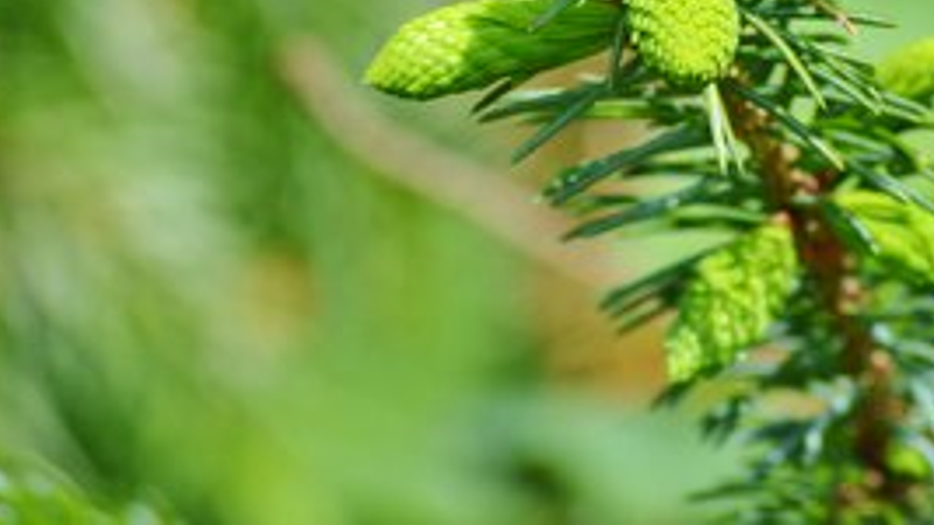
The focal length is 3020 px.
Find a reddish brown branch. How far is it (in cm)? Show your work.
Position in the image: (830, 295)
Edge pixels: (736, 92), (904, 502)
Apparent size = sqrt((904 - 736)^2 + (502 - 92)^2) = 443 px
Actual size: about 4.6 cm
Distance = focal length * actual size / apparent size = 3020 * 4.6 / 443 = 31.4 cm
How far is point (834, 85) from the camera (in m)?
0.290
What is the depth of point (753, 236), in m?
0.305
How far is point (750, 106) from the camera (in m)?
0.297
